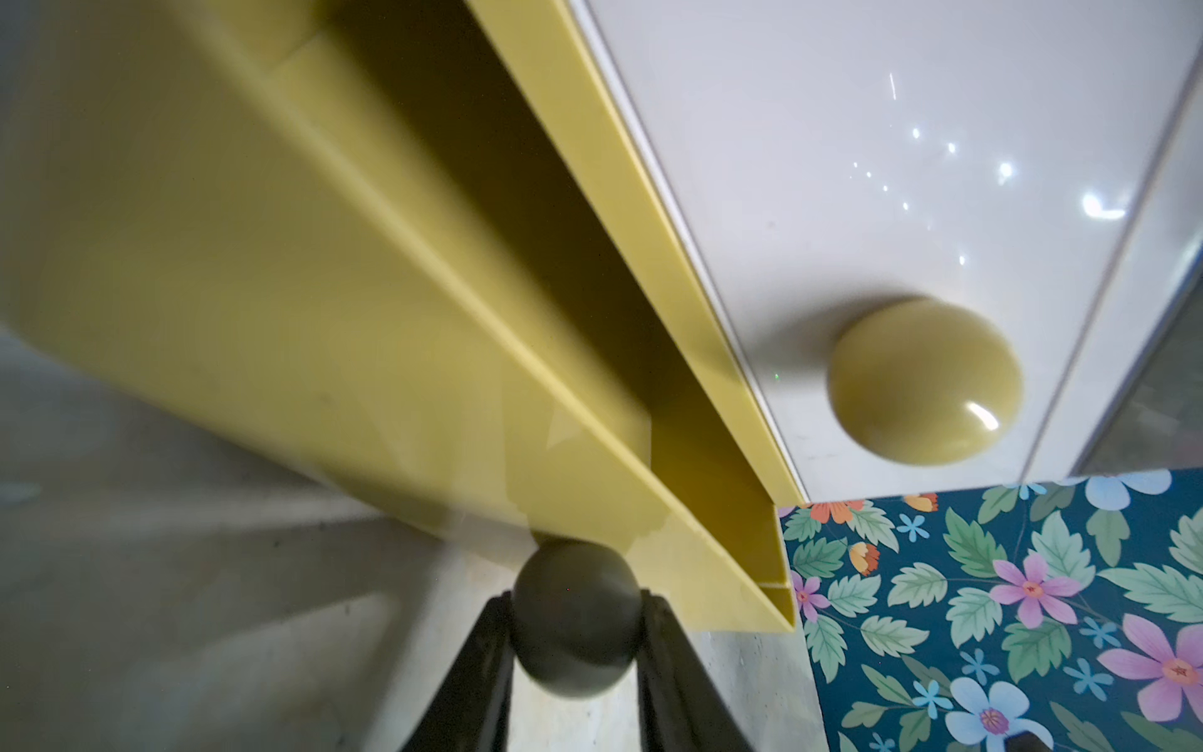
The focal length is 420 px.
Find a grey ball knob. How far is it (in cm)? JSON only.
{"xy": [578, 599], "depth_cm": 8.1}
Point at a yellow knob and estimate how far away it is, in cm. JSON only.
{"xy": [925, 380], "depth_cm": 7.0}
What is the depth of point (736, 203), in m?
0.064
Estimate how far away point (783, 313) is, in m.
0.081
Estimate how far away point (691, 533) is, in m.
0.089
